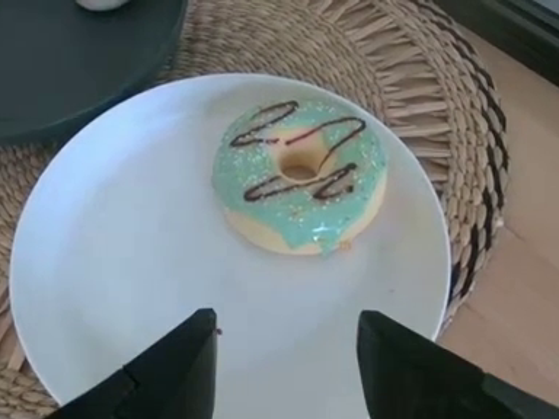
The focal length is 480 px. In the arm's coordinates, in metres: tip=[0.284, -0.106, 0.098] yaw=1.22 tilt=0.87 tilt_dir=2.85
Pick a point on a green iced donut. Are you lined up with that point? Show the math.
Green iced donut: pixel (300, 172)
Going straight down, the gripper lands at: (291, 416)
Error right in the picture ≈ 0.009 m
Error up in the picture ≈ 0.107 m
Picture right, in the arm's axes = (cos(yaw), sin(yaw)) = (cos(1.22), sin(1.22)) = (0.344, 0.939)
Picture up, in the arm's axes = (-sin(yaw), cos(yaw)) = (-0.939, 0.344)
Move = error right × picture right + error up × picture up = 0.009 × (0.344, 0.939) + 0.107 × (-0.939, 0.344) = (-0.097, 0.045) m
Goal = tip + move = (0.284, -0.106) + (-0.097, 0.045) = (0.187, -0.061) m
Distance to move = √((-0.097)² + 0.045²) = 0.107 m
Lined up (within 0.02 m)? 0.107 ≥ 0.02, so no
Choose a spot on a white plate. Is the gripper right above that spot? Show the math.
White plate: pixel (117, 262)
Going straight down, the gripper lands at: (291, 416)
Error right in the picture ≈ -0.081 m
Error up in the picture ≈ 0.074 m
Picture right, in the arm's axes = (cos(yaw), sin(yaw)) = (cos(1.22), sin(1.22)) = (0.344, 0.939)
Picture up, in the arm's axes = (-sin(yaw), cos(yaw)) = (-0.939, 0.344)
Move = error right × picture right + error up × picture up = -0.081 × (0.344, 0.939) + 0.074 × (-0.939, 0.344) = (-0.097, -0.051) m
Goal = tip + move = (0.284, -0.106) + (-0.097, -0.051) = (0.187, -0.157) m
Distance to move = √((-0.097)² + (-0.051)²) = 0.110 m
Lined up (within 0.02 m)? 0.110 ≥ 0.02, so no
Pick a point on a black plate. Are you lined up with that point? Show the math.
Black plate: pixel (0, 66)
Going straight down, the gripper lands at: (291, 416)
Error right in the picture ≈ -0.171 m
Error up in the picture ≈ 0.212 m
Picture right, in the arm's axes = (cos(yaw), sin(yaw)) = (cos(1.22), sin(1.22)) = (0.344, 0.939)
Picture up, in the arm's axes = (-sin(yaw), cos(yaw)) = (-0.939, 0.344)
Move = error right × picture right + error up × picture up = -0.171 × (0.344, 0.939) + 0.212 × (-0.939, 0.344) = (-0.258, -0.088) m
Goal = tip + move = (0.284, -0.106) + (-0.258, -0.088) = (0.026, -0.194) m
Distance to move = √((-0.258)² + (-0.088)²) = 0.273 m
Lined up (within 0.02 m)? 0.273 ≥ 0.02, so no
